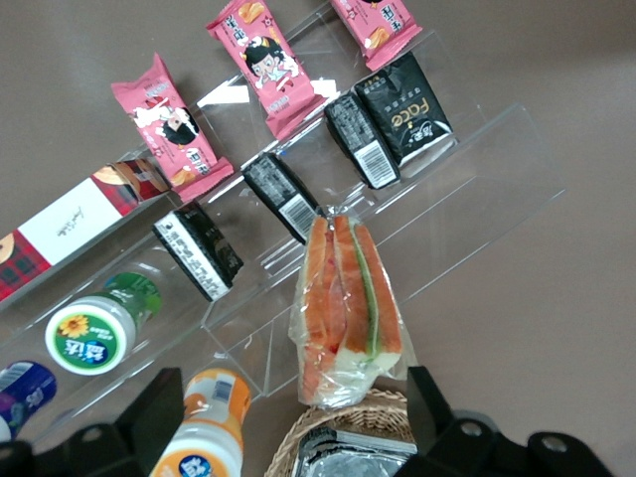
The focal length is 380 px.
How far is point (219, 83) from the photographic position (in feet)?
1.301

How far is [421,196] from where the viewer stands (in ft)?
1.421

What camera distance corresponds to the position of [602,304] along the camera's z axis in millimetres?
473

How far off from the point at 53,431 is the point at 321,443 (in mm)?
301

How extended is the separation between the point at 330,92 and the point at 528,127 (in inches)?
8.82

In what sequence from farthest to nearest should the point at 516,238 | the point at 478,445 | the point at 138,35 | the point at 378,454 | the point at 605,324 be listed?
the point at 605,324 > the point at 516,238 > the point at 378,454 > the point at 138,35 > the point at 478,445

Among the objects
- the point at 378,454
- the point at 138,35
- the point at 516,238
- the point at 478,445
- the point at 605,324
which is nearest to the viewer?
the point at 478,445

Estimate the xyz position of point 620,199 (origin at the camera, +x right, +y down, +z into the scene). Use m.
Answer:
(0.352, -0.047, 0.447)

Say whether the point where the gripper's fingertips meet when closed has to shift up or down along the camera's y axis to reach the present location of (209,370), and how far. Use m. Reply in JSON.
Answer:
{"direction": "down", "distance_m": 0.049}

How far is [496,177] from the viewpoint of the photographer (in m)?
0.433

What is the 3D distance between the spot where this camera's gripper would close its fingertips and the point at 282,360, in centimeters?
29.3

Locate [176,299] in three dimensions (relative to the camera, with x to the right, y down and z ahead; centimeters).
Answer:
(-15.8, 6.6, 41.3)

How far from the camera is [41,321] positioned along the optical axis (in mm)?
410

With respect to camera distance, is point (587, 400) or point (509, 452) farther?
point (587, 400)

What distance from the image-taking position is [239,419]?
0.874 feet

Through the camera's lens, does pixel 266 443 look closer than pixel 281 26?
No

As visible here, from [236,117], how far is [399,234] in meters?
0.221

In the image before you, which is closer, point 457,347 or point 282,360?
point 282,360

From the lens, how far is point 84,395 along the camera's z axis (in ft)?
1.412

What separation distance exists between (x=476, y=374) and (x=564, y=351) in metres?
0.117

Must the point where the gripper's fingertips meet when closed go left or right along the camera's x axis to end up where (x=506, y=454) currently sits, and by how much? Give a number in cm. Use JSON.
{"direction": "right", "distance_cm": 5.5}

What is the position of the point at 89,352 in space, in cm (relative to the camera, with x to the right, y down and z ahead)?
(-16.4, 8.0, 26.8)

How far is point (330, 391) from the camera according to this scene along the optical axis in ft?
0.830

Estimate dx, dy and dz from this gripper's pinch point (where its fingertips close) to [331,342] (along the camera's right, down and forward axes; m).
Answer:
(0.014, -0.001, 0.040)

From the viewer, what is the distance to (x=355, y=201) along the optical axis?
42.4 cm

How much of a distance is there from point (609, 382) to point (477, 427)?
1.782ft
